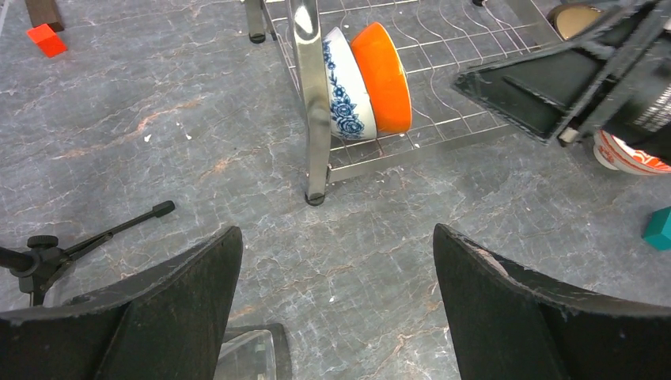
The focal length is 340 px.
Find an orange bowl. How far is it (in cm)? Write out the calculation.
Position in the image: (376, 55)
Opposite edges: (367, 27), (401, 132)
Size in the image = sqrt((401 - 367)^2 + (132 - 27)^2) = 110 px
Actual size: about 10.7 cm
Depth = focal length * actual size / size in the image = 340 * 10.7 / 110 = 33.1 cm
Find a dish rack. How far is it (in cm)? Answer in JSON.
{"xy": [453, 35], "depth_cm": 53.7}
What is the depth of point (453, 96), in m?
0.49
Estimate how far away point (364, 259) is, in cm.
37.7
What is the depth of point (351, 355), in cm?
33.6
